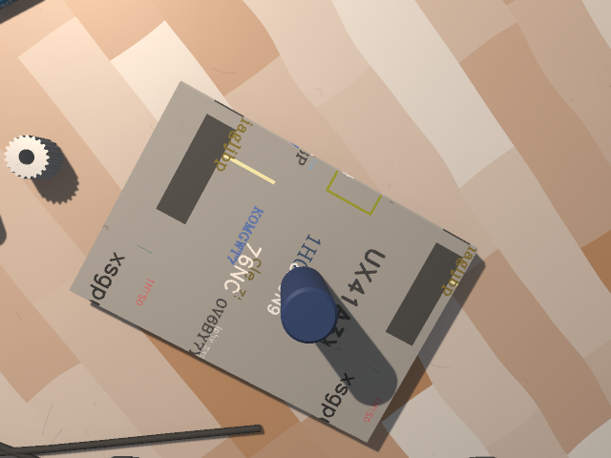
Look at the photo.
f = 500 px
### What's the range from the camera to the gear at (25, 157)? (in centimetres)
26.5 centimetres

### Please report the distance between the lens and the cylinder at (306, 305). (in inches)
8.6 inches

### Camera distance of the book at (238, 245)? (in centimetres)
27.3 centimetres

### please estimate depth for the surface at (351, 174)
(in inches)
11.3 inches

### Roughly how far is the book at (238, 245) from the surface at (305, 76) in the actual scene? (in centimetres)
10.2 centimetres

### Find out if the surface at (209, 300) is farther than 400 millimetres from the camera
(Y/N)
N

